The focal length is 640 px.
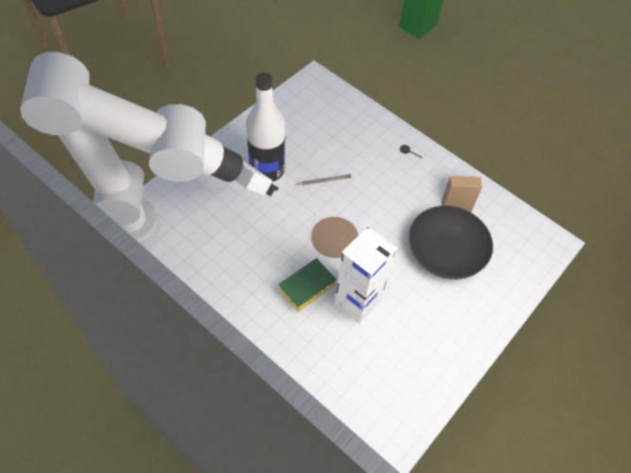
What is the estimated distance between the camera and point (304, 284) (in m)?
1.24

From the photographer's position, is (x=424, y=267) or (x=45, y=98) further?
(x=424, y=267)

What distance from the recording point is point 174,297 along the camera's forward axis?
657mm

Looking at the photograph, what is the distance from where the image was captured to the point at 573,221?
8.018ft

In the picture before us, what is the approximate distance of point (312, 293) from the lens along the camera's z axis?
1.23m

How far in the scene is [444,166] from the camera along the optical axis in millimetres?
1447

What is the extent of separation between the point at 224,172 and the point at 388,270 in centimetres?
33.7

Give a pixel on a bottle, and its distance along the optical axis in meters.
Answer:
[267, 133], 1.225 meters

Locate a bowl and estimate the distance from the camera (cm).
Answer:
(451, 242), 133.3 cm

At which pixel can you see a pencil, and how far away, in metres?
[325, 179], 1.401 metres

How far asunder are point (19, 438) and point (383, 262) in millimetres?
1430

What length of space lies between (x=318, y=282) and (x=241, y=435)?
1.278 ft

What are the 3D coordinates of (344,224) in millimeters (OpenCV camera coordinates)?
(61, -25, 1346)

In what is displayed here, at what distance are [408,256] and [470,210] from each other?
0.19m

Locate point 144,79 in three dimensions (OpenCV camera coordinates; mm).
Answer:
(-724, -666, 2740)

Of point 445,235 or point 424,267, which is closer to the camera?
point 424,267

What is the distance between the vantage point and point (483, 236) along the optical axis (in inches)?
51.80

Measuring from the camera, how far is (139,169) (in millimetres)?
1225

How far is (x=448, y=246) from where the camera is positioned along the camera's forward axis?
132.8 cm

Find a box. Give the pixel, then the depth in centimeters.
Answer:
(462, 191), 131.9 centimeters
